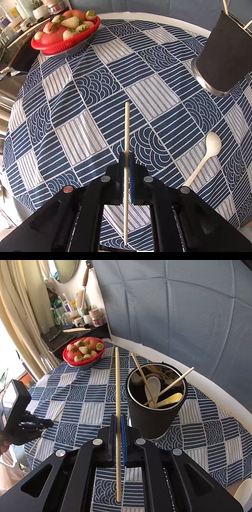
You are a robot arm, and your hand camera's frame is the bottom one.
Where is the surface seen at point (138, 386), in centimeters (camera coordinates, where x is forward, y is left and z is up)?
(23.2, -2.5, -0.2)

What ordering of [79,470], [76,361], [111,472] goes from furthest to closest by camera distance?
[76,361]
[111,472]
[79,470]

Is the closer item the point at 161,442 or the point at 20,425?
the point at 20,425

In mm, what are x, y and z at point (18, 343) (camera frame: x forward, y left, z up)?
(697, 951, 396)

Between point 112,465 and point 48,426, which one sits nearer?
point 112,465

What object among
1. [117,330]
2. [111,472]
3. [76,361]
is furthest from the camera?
[117,330]

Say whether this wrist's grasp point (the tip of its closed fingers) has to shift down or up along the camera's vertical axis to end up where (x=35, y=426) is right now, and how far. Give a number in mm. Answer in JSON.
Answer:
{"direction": "down", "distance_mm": 52}

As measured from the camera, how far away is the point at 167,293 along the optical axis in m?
0.275

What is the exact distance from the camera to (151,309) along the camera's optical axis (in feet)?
1.200

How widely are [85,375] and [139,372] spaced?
0.289 meters

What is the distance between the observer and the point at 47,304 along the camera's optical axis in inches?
28.09

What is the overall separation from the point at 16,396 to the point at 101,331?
0.600 metres

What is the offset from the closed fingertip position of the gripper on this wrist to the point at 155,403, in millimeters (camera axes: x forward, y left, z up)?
(121, -73, 3)

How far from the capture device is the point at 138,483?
0.210 meters

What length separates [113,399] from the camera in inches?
14.63

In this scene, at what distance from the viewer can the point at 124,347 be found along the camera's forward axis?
631 millimetres

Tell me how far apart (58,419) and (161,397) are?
325 mm

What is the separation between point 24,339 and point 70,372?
734 millimetres

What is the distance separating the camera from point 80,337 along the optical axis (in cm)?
56.3

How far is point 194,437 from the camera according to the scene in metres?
0.263

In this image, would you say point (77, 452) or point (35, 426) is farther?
point (35, 426)

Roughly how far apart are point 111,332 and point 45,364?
0.492 m

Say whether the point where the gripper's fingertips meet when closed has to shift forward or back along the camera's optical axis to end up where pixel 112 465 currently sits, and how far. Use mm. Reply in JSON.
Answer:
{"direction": "back", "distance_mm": 62}

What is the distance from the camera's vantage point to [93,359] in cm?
42.3

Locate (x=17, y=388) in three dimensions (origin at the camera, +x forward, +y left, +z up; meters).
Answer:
(0.149, 0.195, -0.003)

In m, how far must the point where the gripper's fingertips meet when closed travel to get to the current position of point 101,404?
0.244

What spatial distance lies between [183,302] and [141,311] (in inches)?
7.37
